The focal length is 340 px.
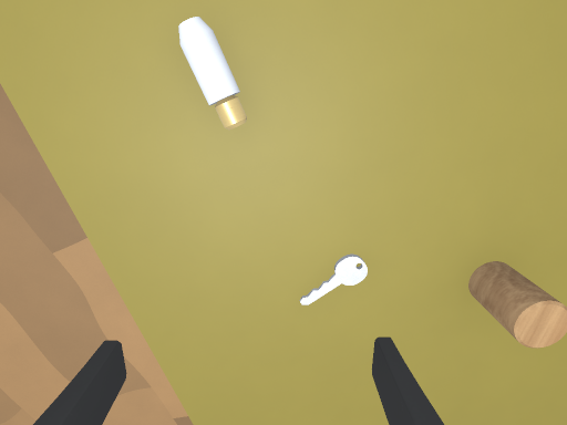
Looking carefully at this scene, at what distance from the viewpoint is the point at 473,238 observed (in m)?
0.198

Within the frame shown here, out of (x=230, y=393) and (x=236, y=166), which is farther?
(x=230, y=393)

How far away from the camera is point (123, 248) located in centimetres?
19.6

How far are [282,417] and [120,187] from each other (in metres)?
0.187

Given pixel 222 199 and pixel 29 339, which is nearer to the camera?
pixel 222 199

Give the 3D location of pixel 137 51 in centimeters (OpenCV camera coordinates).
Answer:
(-7.0, -7.7, 16.4)

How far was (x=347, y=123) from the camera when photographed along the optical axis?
0.176 m

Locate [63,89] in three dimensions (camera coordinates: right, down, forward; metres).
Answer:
(-0.108, -0.061, 0.168)

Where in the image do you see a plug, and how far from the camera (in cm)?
(212, 71), 15.2 cm

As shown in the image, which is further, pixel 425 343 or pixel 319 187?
pixel 425 343

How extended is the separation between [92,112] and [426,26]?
6.65 inches

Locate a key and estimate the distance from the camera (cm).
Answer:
(340,276), 20.1 cm

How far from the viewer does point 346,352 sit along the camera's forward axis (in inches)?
8.74

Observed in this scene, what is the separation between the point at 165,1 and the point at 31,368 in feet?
0.774

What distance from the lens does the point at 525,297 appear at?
0.169m

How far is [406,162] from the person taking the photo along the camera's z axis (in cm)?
18.3

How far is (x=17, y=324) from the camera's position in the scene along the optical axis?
21.2cm

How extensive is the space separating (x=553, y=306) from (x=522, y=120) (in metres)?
0.094

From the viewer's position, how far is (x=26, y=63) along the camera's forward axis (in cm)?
16.4

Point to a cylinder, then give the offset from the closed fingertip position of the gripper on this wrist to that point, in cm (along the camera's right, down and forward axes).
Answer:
(518, 304), offset (12.8, -0.7, 4.3)
